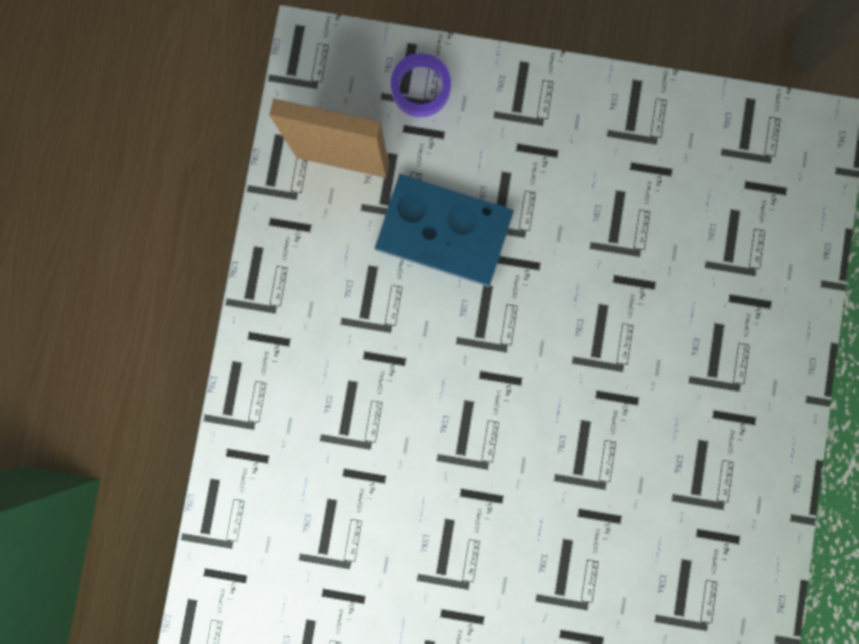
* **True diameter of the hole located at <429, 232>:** 1 inch
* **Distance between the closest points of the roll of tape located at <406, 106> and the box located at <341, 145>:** 4 inches
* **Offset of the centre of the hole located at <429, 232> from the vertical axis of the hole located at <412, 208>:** 2 inches
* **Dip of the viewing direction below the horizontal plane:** 86°
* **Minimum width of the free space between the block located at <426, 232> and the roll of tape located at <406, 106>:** 4 inches
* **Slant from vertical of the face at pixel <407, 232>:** 90°
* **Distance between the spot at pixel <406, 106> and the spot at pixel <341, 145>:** 7 inches
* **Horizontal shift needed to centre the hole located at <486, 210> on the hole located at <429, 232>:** 4 inches
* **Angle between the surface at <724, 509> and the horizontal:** 0°
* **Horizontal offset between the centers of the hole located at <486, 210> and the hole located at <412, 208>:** 5 inches
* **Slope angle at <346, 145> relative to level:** 90°
